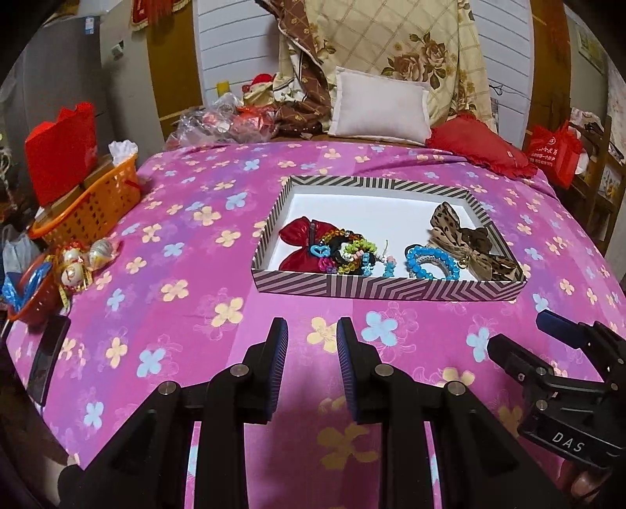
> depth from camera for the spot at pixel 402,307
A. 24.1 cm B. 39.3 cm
A
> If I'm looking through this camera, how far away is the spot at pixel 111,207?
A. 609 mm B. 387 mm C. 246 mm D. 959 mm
B
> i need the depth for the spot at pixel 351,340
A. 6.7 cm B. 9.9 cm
B
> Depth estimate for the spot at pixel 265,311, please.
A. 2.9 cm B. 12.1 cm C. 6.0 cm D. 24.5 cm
D
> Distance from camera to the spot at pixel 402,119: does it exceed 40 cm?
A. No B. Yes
B
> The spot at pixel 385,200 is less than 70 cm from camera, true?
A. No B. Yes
B
